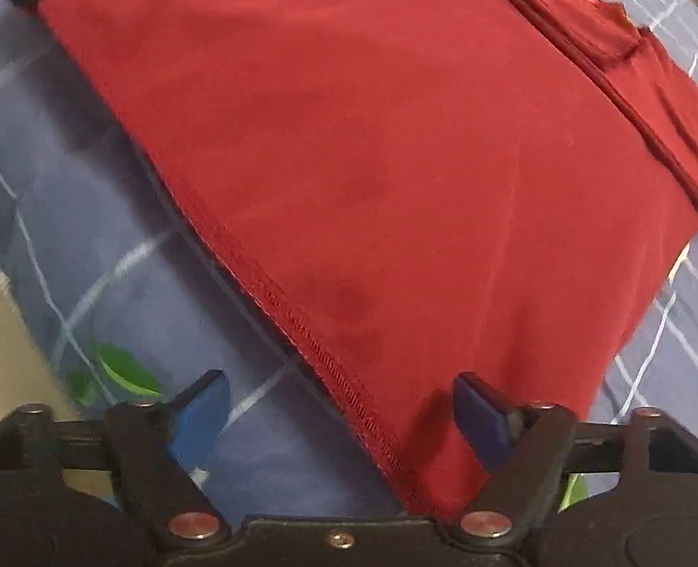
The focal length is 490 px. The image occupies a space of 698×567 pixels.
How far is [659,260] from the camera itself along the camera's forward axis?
0.27m

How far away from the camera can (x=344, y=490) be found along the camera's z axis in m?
0.17

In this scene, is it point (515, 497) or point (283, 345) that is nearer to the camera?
point (515, 497)

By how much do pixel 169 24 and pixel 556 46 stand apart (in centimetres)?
28.2

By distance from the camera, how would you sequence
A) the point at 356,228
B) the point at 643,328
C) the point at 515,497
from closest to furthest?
the point at 515,497
the point at 356,228
the point at 643,328

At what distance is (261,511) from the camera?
0.16 metres

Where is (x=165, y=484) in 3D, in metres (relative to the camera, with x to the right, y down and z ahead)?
(-0.027, 0.030, 0.066)

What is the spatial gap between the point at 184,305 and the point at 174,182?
0.05 metres

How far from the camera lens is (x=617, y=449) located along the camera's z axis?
0.08 meters

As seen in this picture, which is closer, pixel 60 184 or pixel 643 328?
pixel 60 184

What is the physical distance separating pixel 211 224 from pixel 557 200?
0.576 feet

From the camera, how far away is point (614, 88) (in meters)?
0.32

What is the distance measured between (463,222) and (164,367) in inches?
5.28

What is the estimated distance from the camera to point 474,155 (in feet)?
0.74

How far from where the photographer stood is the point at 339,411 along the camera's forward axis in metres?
0.17

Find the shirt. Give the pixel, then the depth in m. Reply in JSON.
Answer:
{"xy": [369, 123], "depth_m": 0.213}

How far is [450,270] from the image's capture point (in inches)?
7.66

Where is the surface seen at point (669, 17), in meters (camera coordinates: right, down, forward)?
(0.440, -0.355, 0.497)
